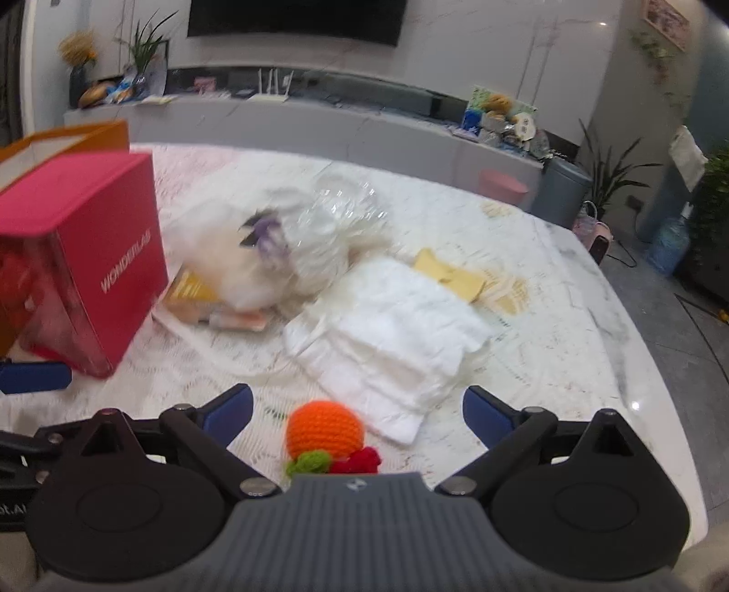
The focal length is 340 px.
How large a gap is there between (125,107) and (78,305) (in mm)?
2121

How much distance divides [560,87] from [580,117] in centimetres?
21.6

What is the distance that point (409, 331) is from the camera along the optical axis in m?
0.219

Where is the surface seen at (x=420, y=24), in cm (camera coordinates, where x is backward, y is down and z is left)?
(-127.7, -142.1, -30.4)

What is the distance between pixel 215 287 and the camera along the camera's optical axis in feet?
0.778

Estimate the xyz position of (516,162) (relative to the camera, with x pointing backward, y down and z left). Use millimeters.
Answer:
(-1452, -700, -768)

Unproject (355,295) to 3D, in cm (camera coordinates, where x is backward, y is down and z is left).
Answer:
(-24.0, -0.7, 0.3)

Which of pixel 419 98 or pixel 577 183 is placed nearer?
pixel 577 183

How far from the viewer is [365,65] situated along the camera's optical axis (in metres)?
1.468

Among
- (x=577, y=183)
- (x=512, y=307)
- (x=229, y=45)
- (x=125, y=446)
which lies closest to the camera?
(x=125, y=446)

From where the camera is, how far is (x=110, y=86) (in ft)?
4.624

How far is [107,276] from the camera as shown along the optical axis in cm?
17.1

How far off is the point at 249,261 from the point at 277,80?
1767 mm

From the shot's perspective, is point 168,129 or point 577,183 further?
point 168,129

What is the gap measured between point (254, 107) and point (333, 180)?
1.553 meters

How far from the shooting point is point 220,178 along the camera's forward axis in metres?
0.432

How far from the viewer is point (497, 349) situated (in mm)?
273

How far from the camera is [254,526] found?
0.148ft

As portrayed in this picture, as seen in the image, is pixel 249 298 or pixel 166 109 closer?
pixel 249 298

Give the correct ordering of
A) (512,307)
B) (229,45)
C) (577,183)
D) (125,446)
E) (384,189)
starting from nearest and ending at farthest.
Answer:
(125,446) → (512,307) → (384,189) → (577,183) → (229,45)

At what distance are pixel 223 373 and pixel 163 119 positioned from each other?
1953 millimetres

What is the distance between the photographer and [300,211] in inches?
8.43

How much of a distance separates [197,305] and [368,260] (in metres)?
0.132
